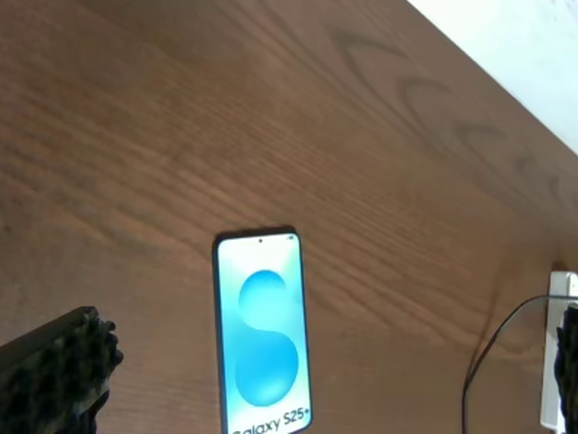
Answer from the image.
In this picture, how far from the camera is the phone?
36.0 cm

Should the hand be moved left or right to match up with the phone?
left

